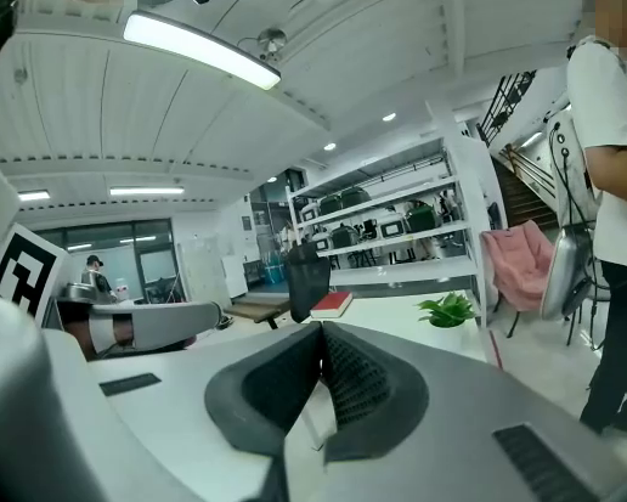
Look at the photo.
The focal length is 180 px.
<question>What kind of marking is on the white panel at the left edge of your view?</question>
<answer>A black-and-white square marker pattern</answer>
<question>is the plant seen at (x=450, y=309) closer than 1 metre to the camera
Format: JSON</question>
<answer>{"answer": true}</answer>
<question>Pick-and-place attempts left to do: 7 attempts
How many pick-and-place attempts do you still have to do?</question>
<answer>7 attempts</answer>
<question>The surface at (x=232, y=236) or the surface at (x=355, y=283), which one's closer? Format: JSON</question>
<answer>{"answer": "surface at (x=355, y=283)"}</answer>
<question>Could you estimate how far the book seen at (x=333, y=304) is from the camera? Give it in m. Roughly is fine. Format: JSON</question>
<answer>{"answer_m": 1.0}</answer>
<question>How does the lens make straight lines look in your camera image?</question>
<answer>Curved, with wide-angle distortion</answer>
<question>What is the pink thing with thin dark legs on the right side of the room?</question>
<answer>It is a pink upholstered chair.</answer>
